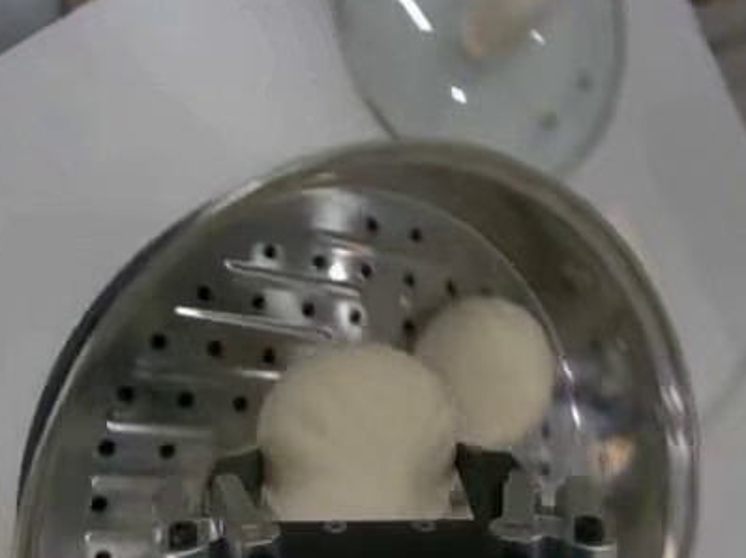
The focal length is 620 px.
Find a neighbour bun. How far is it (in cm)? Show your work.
Position in the image: (486, 360)
Endpoints: (456, 299), (528, 431)
Span in the image = √((528 − 456)² + (431 − 299)²) = 150 px
Physical span ≈ 7.1 cm
Depth = focal length × physical span / span in the image = 620 × 7.1 / 150 = 29.3 cm
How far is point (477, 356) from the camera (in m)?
0.284
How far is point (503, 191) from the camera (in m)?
0.284
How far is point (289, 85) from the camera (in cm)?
44.0
